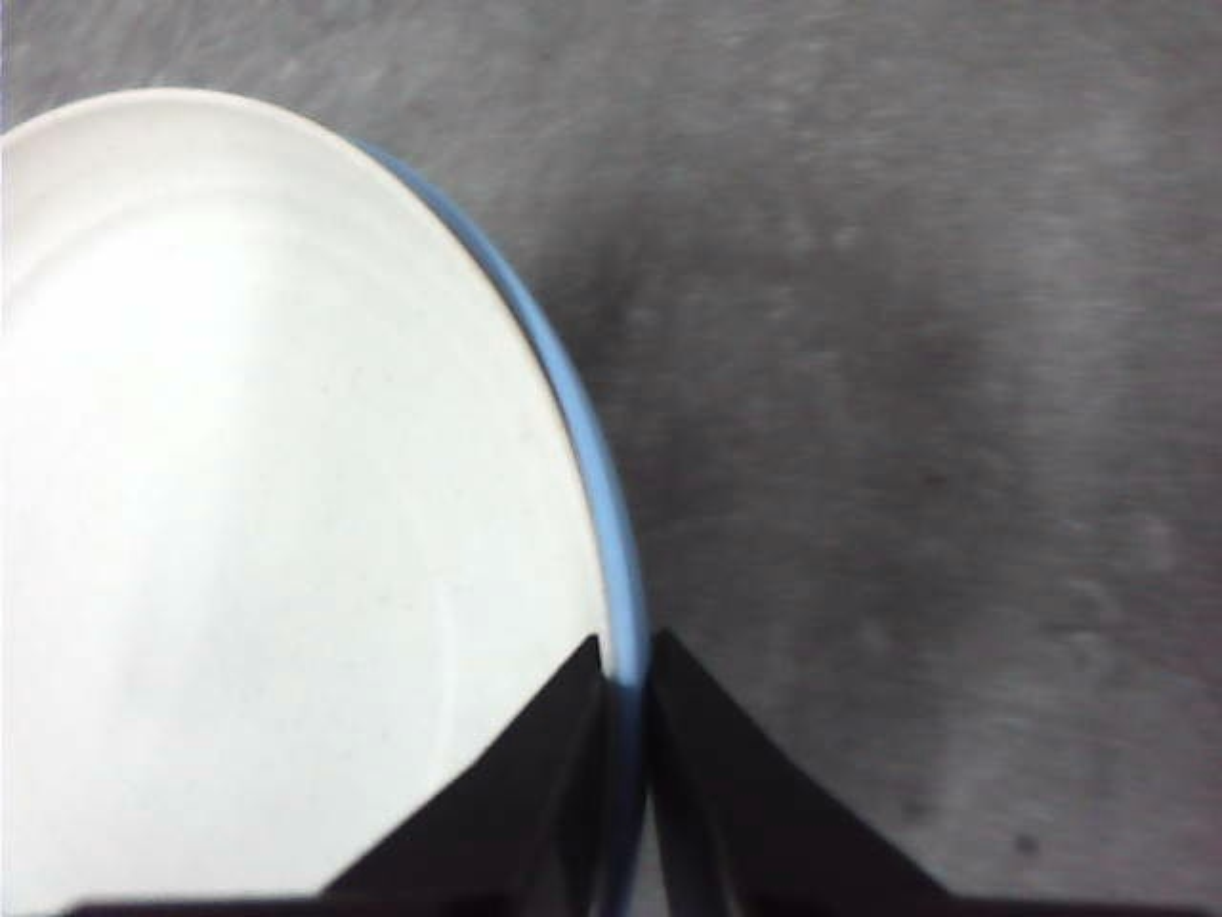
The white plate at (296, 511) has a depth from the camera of 159 millimetres.
